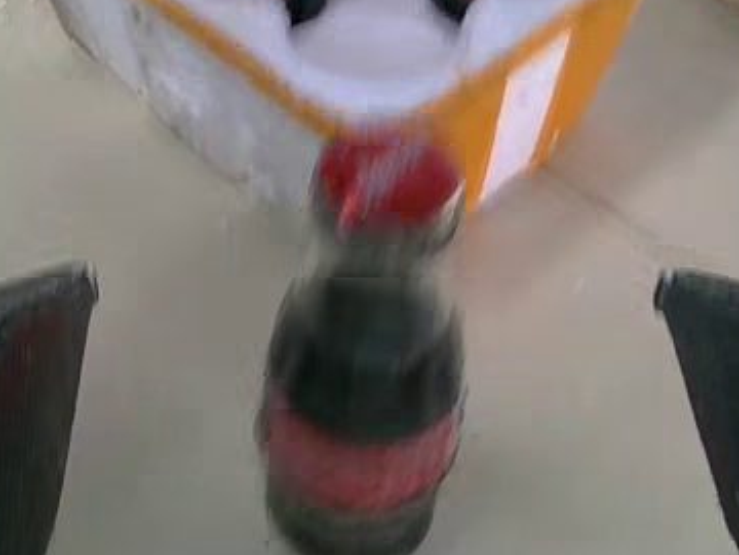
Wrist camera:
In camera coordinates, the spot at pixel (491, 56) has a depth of 275 millimeters.
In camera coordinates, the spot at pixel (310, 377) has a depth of 178 millimeters.
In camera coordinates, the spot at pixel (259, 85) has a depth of 280 millimeters.
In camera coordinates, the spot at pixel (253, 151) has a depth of 316 millimeters.
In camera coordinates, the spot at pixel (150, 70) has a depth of 342 millimeters.
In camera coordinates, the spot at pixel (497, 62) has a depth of 274 millimeters.
